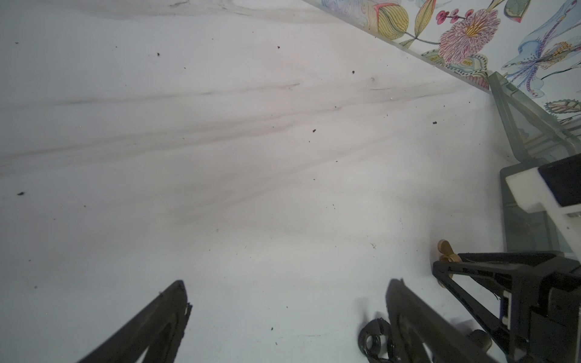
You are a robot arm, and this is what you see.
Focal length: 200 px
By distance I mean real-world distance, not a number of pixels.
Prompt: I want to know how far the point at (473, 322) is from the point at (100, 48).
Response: Roughly 0.441m.

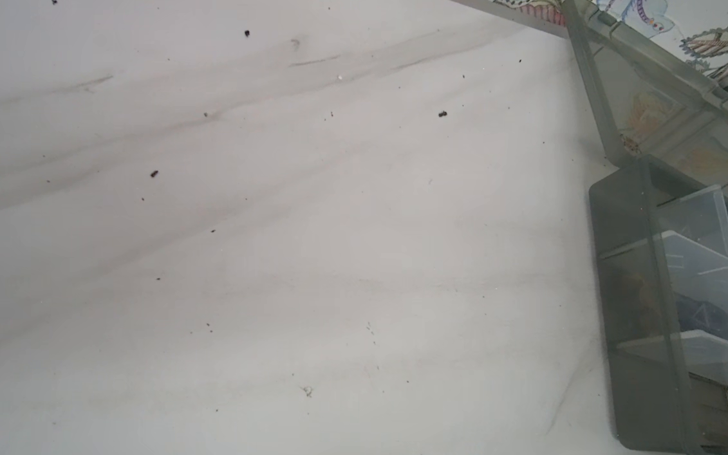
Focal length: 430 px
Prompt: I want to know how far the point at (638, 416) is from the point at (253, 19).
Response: Roughly 0.339m.

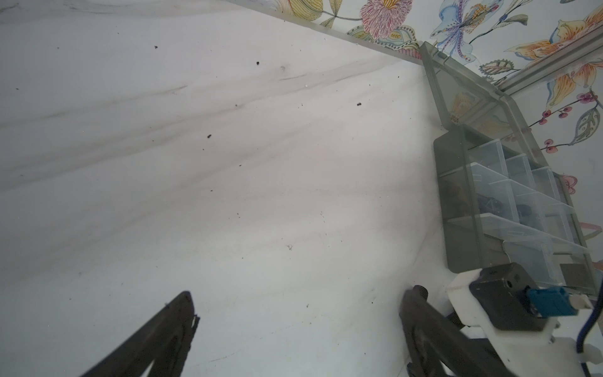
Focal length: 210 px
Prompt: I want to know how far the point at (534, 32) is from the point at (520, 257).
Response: Roughly 0.443m.

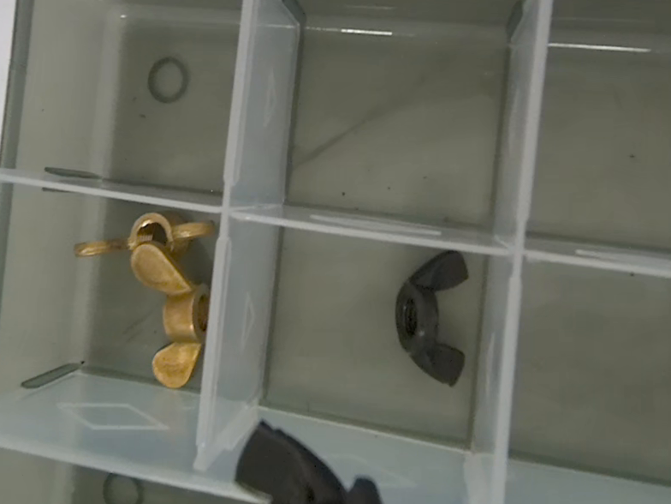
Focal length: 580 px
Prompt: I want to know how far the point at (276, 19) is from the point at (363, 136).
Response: Roughly 0.049m.

